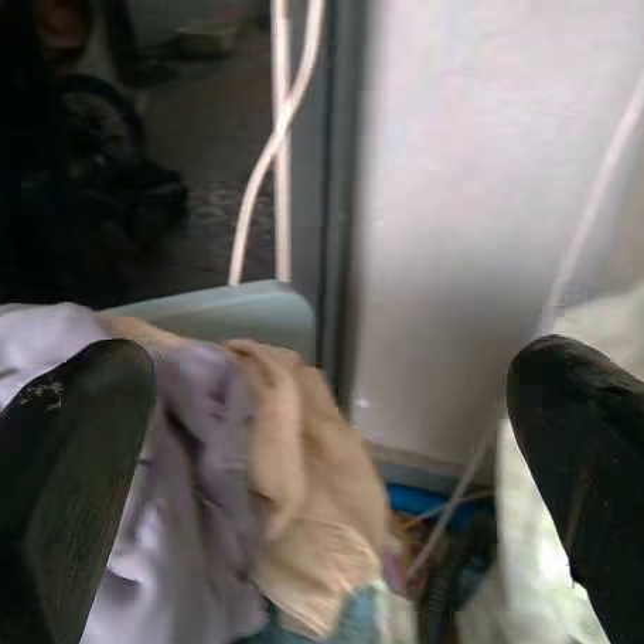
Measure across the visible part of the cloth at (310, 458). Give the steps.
True size: about 16.6 cm
Edge pixels: (298, 355), (332, 632)
Size in pixels = sqrt((332 - 298)^2 + (632 - 355)^2) = 279 px
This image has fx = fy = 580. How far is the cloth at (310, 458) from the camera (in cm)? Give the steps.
Distance = focal length * true size / size in pixels = 580 * 16.6 / 279 = 34.5 cm
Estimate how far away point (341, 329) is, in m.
0.918
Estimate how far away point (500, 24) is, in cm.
63.8
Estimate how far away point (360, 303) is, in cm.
90.2
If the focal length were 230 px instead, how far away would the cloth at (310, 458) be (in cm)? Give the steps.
Distance = focal length * true size / size in pixels = 230 * 16.6 / 279 = 13.7 cm
